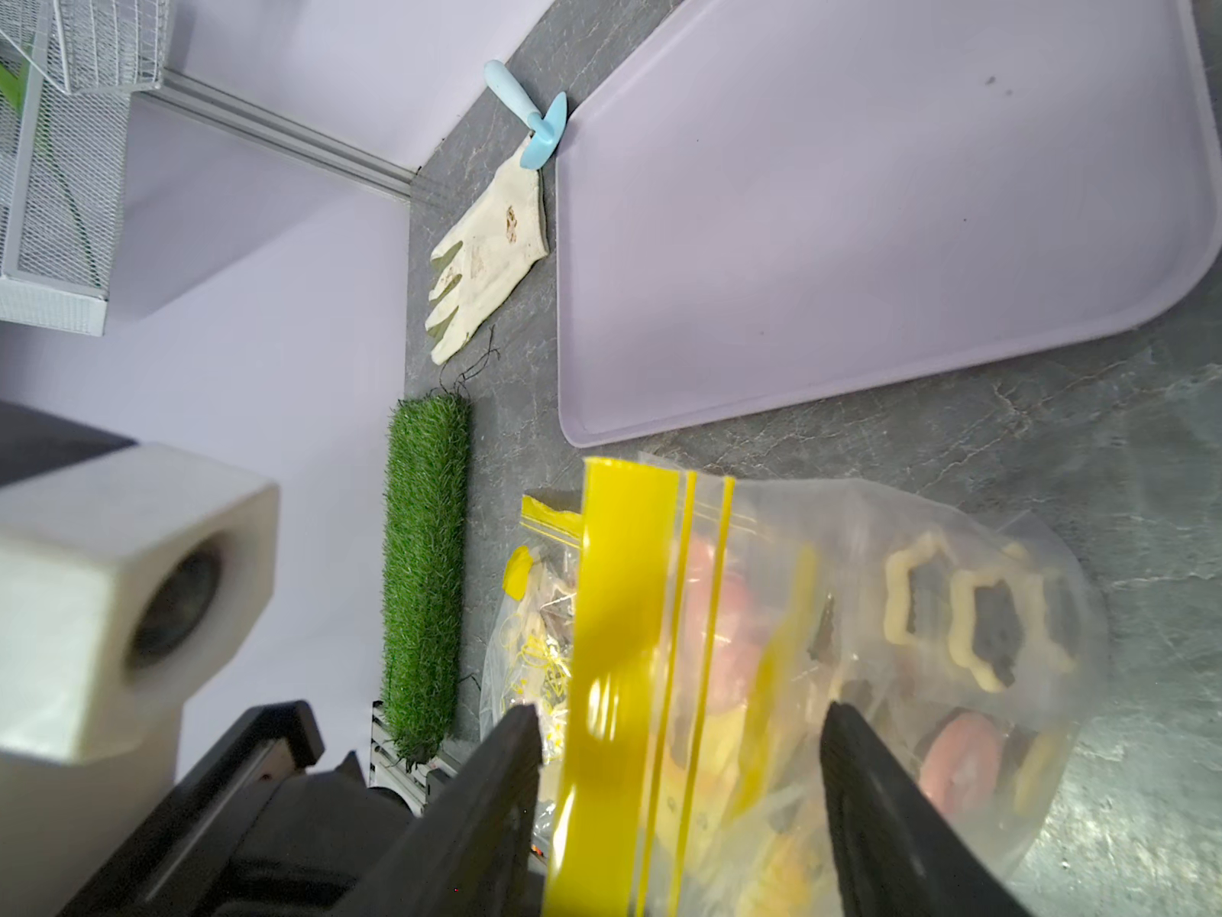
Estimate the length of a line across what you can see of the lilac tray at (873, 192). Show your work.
Actual size ≈ 39.7 cm
Edges: (557, 239), (1209, 105)
Apparent size = √((1209 - 557)² + (239 - 105)²) = 666 px
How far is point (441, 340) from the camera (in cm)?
61.4
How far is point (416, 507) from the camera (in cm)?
55.3
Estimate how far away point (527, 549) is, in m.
0.428
